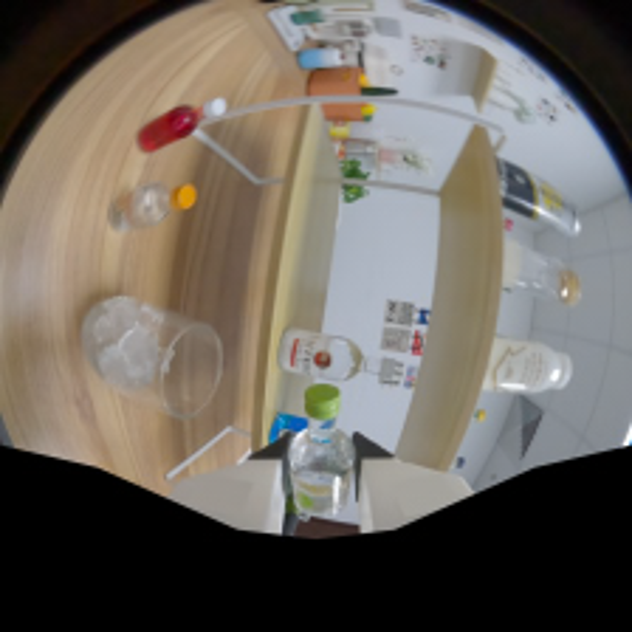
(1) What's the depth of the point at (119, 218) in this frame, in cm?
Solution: 14.9 centimeters
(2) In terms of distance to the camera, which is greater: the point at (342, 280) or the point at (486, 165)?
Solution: the point at (342, 280)
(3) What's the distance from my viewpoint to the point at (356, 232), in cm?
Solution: 192.5 centimeters
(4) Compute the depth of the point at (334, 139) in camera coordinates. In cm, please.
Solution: 55.8 centimeters
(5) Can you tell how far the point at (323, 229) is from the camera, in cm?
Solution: 28.7 centimeters
